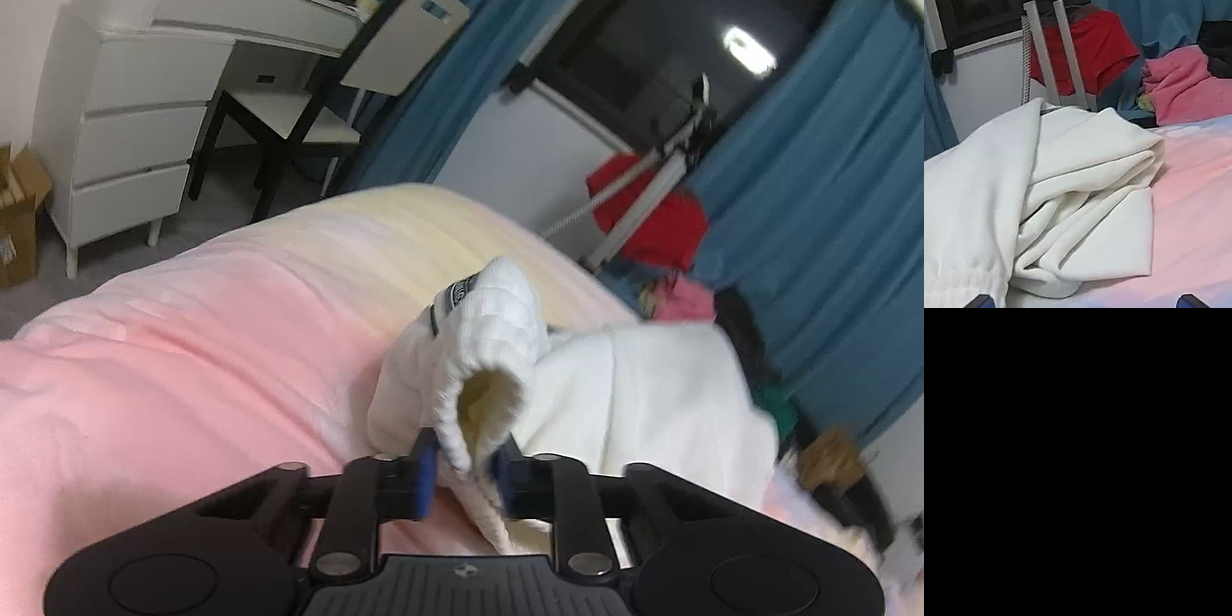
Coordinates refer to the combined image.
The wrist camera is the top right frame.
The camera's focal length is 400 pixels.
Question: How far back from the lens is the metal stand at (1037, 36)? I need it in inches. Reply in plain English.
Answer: In this image, the depth of the metal stand at (1037, 36) is roughly 45.6 inches.

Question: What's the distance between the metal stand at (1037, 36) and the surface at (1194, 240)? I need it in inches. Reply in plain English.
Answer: The real-world distance between the metal stand at (1037, 36) and the surface at (1194, 240) is approximately 37.3 inches.

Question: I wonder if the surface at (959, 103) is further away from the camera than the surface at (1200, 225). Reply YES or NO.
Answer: YES

